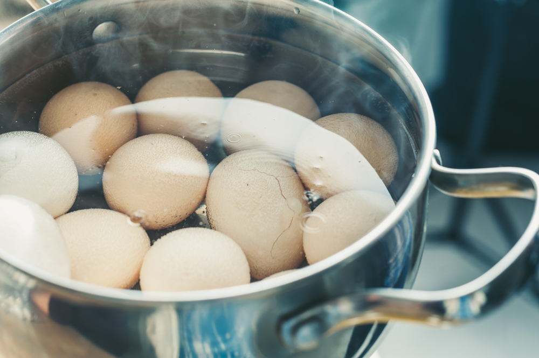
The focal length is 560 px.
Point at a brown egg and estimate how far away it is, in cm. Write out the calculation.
Position in the image: (258, 209)
Opposite edges: (235, 153), (284, 269)
Size in the image = √((284 - 235)² + (269 - 153)²) = 126 px
Real size ≈ 5.4 cm
Depth = focal length × real size / size in the image = 560 × 5.4 / 126 = 24.0 cm
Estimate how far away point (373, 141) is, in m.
0.26
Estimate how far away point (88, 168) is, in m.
0.27
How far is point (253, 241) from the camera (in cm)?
23.3
